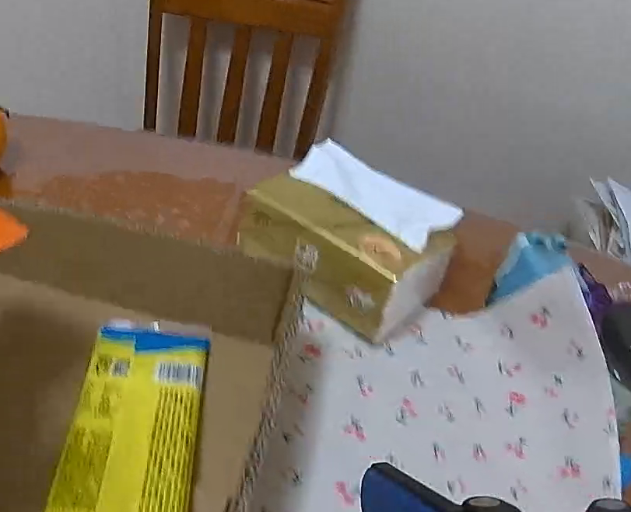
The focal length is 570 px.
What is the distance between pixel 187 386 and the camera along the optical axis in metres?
0.298

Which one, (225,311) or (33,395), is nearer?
(33,395)

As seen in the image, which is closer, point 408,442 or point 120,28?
point 408,442

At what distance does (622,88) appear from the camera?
1.087m

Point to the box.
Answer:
(268,412)

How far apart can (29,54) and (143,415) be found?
120.4cm

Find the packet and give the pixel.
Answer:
[130,458]

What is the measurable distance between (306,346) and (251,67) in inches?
34.74

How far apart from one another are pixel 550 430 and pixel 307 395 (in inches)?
6.56

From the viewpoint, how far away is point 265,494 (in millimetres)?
286

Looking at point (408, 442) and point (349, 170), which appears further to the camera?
point (349, 170)

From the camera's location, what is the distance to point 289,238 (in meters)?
0.406

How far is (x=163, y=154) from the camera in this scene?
0.552 meters

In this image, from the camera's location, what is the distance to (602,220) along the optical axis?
1107 millimetres

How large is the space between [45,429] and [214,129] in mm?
1000

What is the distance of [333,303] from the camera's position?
1.309 ft

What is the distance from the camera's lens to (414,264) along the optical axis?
0.383 m

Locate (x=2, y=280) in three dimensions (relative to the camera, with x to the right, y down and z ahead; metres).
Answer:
(-0.208, 0.013, 0.350)

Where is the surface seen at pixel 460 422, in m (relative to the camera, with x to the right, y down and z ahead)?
(0.097, 0.103, 0.359)
